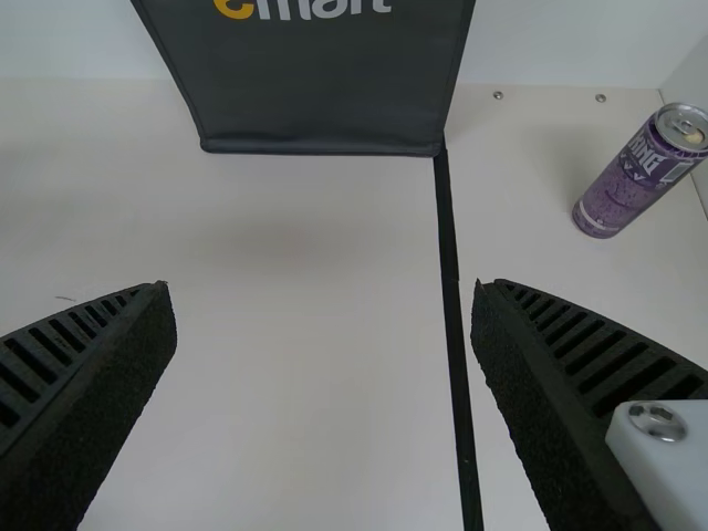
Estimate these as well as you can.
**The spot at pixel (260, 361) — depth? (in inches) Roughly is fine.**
17 in or so.

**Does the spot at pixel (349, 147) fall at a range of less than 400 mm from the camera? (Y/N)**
N

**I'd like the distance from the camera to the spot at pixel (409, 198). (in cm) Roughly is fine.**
51 cm from the camera.

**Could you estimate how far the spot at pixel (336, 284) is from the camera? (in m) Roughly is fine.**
Close to 0.47 m.

